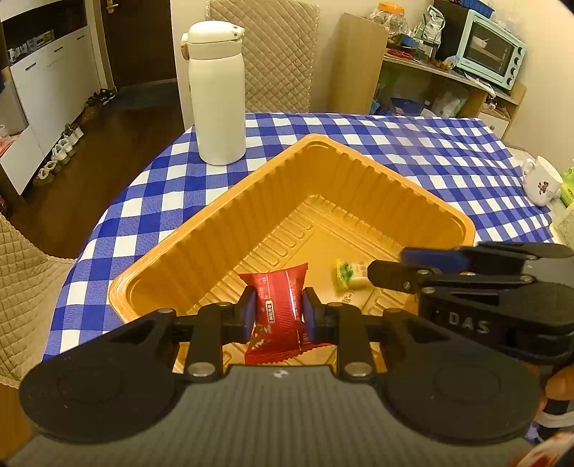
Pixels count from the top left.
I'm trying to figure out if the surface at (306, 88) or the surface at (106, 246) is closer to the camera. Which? The surface at (106, 246)
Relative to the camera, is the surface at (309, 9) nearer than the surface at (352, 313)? No
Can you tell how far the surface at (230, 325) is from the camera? 0.096 m
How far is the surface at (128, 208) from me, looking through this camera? 0.292 m
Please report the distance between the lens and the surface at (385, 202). 0.276 m
